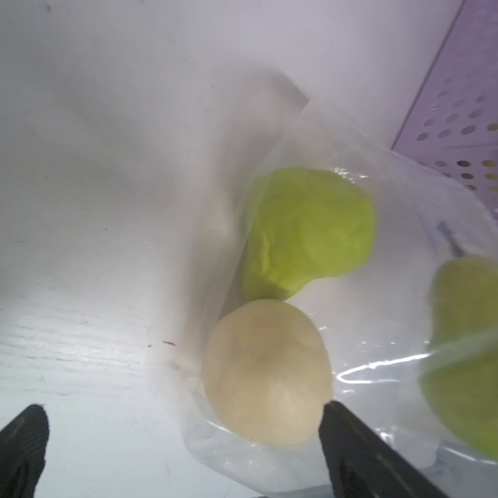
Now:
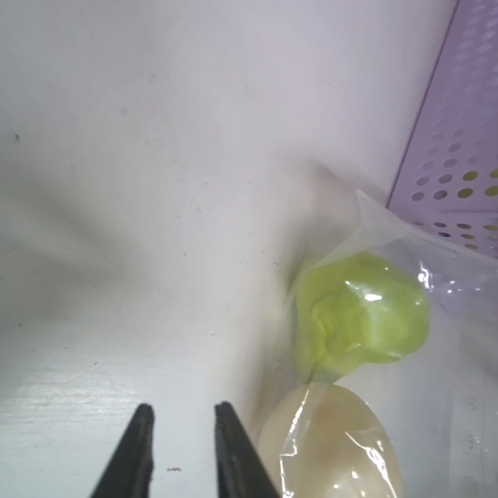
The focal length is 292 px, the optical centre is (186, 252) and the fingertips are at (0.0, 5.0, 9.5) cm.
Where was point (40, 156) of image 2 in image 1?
[65, 30]
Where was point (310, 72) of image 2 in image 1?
out of view
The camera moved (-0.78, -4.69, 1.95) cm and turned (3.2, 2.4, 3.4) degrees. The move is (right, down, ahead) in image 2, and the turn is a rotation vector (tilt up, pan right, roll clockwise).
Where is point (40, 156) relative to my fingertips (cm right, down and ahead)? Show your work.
Match in image 1: (65, 30)
Lens distortion: small, but non-square pixels can throw off triangulation
Depth ≈ 11.2 cm
Right of the camera ≈ -5.6 cm
Down from the camera ≈ -3.4 cm
From the fingertips = (right, down, depth) - fingertips = (-5.6, -3.4, 11.2) - (0.0, 5.0, 9.5) = (-5.6, -8.4, 1.7) cm
Between the fingers? no
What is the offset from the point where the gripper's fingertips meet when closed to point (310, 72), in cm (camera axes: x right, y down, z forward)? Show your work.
Match in image 1: out of view, so can't triangulate
Depth ≈ 18.9 cm
Right of the camera ≈ 8.1 cm
Down from the camera ≈ -10.9 cm
From the fingertips = (right, down, depth) - fingertips = (8.1, -10.9, 18.9) - (0.0, 5.0, 9.5) = (8.1, -15.9, 9.4) cm
Between the fingers? no
